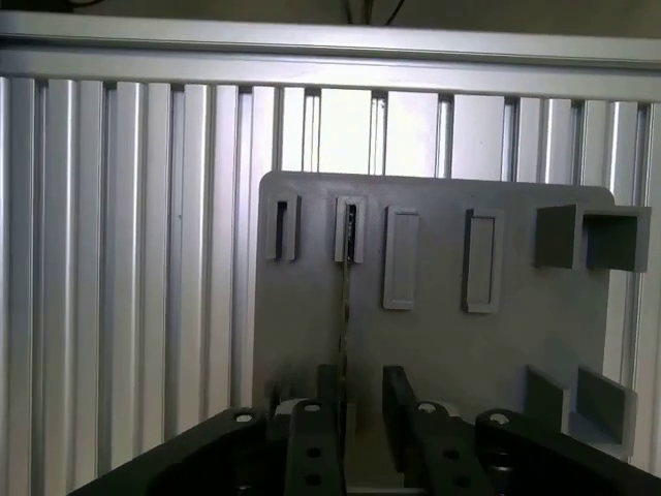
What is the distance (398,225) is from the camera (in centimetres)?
22.7

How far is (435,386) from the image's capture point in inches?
9.33

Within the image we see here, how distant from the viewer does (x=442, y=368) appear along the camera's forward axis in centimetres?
23.7

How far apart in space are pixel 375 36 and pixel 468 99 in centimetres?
6.6

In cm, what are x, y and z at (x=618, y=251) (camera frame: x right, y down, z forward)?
(15.3, -0.1, 21.4)

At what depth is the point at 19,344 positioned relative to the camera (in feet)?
0.797

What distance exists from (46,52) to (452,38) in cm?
24.0

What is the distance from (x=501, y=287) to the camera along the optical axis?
236 mm

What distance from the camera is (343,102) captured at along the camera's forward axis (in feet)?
0.789

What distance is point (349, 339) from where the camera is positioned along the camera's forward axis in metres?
0.236

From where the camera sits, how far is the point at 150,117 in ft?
0.785

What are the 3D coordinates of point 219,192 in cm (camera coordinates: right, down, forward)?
(-6.6, -3.6, 24.2)

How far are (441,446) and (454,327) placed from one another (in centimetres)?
15.5

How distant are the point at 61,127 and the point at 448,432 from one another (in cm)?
26.3

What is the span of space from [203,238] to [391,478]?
7.15 inches

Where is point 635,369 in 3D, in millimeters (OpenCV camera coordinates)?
(188, 72, 247)

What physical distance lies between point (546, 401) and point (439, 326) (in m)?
0.067

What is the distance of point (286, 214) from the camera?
216 mm
